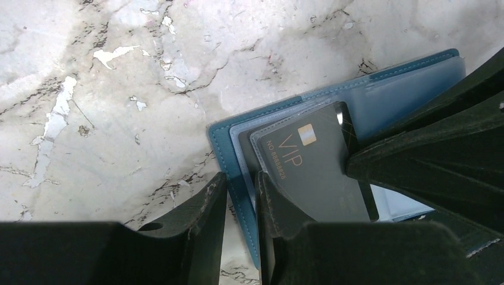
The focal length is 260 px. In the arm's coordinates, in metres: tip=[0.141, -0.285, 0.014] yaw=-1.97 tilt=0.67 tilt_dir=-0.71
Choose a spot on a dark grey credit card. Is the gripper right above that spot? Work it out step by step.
Dark grey credit card: pixel (305, 146)
Going straight down, the gripper lands at: (241, 176)
Offset right in the picture ~ 0.037 m
Offset up in the picture ~ 0.018 m
Picture right, in the arm's axes = (cos(yaw), sin(yaw)) = (cos(-1.97), sin(-1.97)) = (-0.389, -0.921)
Picture up, in the arm's axes = (-sin(yaw), cos(yaw)) = (0.921, -0.389)
Move = offset right * picture right + offset up * picture up = 0.037 * (-0.389, -0.921) + 0.018 * (0.921, -0.389) = (0.002, -0.041) m
New position = tip + move = (0.141, -0.285) + (0.002, -0.041) = (0.143, -0.326) m
Distance to move = sqrt(0.002**2 + (-0.041)**2) = 0.041 m
Lined up (within 0.02 m)? 0.041 >= 0.02, so no
